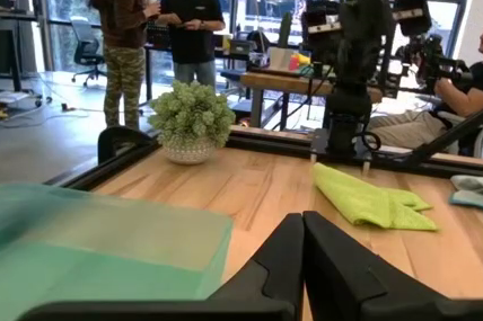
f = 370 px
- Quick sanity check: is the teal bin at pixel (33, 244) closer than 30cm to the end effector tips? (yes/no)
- no
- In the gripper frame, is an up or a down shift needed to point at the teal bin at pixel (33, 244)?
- down
